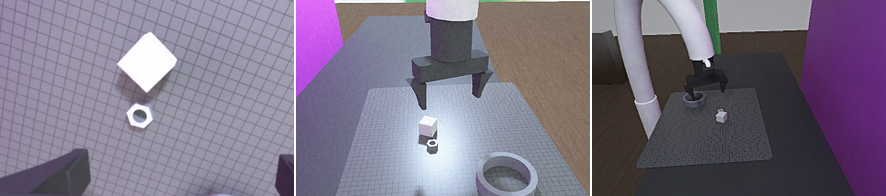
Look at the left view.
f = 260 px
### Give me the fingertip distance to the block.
About 3.2 in

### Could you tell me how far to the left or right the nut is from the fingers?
1.5 in to the left

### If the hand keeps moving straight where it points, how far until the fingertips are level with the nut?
About 3.5 in

